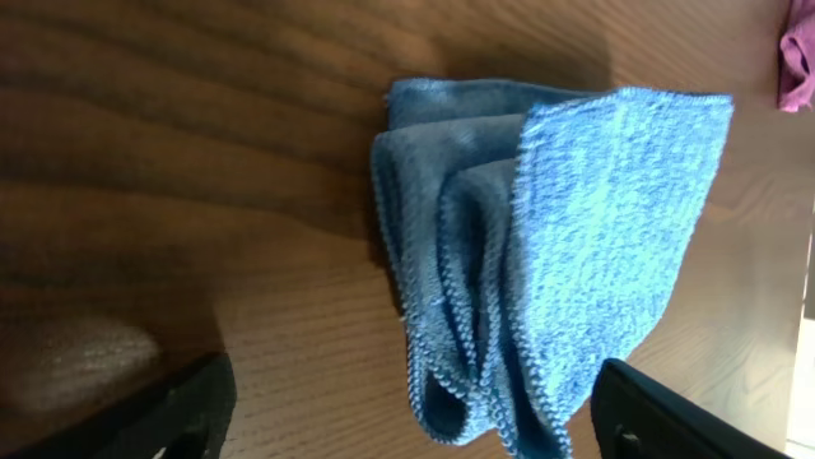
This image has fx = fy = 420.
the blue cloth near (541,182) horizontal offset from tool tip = right: 0.04 m
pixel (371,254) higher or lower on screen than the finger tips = higher
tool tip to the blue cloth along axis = 0.03 m
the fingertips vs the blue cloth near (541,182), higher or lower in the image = lower
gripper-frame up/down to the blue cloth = up: 0.03 m
